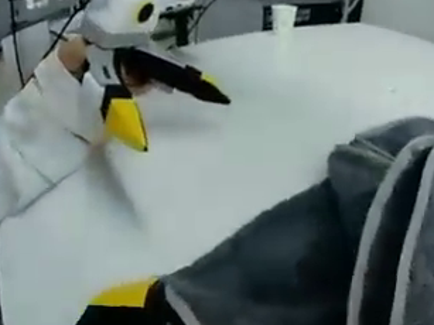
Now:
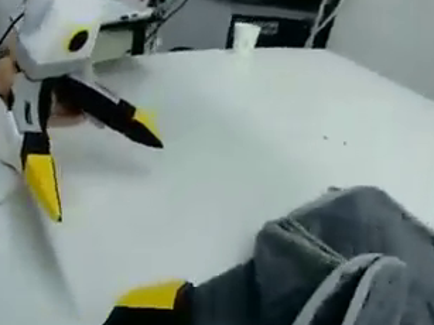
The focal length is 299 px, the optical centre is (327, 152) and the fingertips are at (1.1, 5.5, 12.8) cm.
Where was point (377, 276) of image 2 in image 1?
out of view
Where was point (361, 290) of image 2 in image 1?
[430, 163]
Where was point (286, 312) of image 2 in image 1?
[365, 209]
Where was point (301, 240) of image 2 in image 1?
[369, 153]
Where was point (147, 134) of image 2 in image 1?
[215, 92]
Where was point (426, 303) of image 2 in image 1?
out of view
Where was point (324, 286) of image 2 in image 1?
[398, 161]
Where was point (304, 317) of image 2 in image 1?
[384, 190]
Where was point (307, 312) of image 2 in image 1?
[386, 186]
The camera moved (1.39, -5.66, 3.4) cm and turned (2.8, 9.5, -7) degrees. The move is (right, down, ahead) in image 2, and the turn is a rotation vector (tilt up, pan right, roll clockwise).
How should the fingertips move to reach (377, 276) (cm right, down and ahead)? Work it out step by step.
In image 1: out of view, so can't triangulate
Estimated depth ≈ 16.8 cm
Right of the camera ≈ 3.0 cm
Down from the camera ≈ 7.5 cm
From the fingertips = (right, down, depth) - fingertips = (3.0, 7.5, 16.8) - (1.1, 5.5, 12.8) = (1.9, 2.0, 4.0) cm
Between the fingers? no
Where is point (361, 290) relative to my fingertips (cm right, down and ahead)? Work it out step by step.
In image 1: (430, 163)
Lens distortion: too large to triangulate
Estimated depth ≈ 15.7 cm
Right of the camera ≈ 1.9 cm
Down from the camera ≈ 7.9 cm
From the fingertips = (right, down, depth) - fingertips = (1.9, 7.9, 15.7) - (1.1, 5.5, 12.8) = (0.8, 2.4, 2.9) cm
Between the fingers? no
